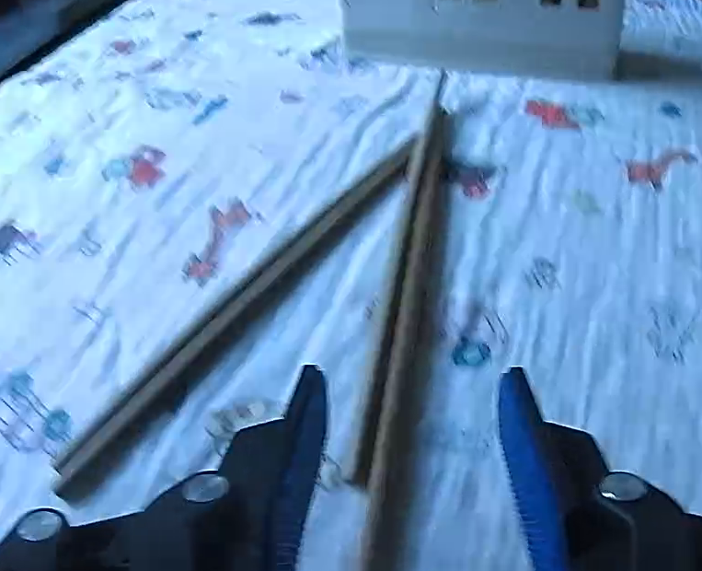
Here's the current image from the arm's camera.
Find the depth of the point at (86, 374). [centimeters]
21.1 cm
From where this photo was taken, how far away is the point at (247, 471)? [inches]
3.4 in
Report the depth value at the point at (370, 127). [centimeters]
29.7 cm
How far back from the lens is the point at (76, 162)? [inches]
12.6 in
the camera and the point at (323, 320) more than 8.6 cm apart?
yes
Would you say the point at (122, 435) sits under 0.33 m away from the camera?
yes
